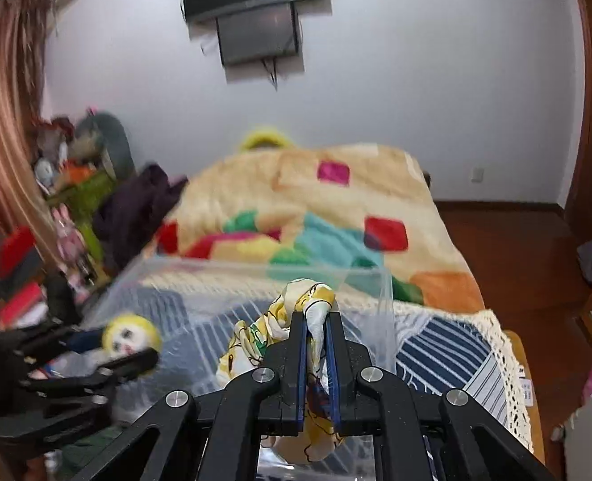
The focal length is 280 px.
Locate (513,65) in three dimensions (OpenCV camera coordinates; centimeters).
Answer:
(122.1, -104.6, 96.7)

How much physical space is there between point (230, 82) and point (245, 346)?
4.848ft

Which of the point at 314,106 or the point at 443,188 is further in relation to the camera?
the point at 443,188

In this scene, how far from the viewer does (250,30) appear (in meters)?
1.046

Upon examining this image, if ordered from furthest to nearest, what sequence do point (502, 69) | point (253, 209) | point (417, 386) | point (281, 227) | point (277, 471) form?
point (502, 69), point (253, 209), point (281, 227), point (417, 386), point (277, 471)

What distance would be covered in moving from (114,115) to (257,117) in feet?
3.072

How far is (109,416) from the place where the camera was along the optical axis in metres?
0.098

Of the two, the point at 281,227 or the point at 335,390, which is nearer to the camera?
the point at 335,390

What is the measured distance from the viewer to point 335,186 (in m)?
0.644

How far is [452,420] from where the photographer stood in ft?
0.173

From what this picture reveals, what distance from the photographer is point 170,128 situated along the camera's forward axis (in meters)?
1.426

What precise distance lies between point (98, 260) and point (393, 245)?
1.035m

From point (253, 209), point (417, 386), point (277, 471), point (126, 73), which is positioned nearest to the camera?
point (277, 471)

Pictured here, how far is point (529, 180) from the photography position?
134.7 centimetres

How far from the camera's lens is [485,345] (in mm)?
199

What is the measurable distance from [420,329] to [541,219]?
6.548 feet

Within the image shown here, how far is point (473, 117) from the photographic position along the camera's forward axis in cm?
121.6

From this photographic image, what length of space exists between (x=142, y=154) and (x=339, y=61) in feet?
4.224

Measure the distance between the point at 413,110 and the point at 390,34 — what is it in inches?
17.15

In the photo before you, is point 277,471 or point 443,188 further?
point 443,188

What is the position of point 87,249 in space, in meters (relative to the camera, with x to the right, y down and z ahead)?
(-0.841, 0.022, 0.878)

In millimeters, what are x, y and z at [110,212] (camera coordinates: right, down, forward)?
(-629, -101, 779)

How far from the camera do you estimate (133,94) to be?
1300mm
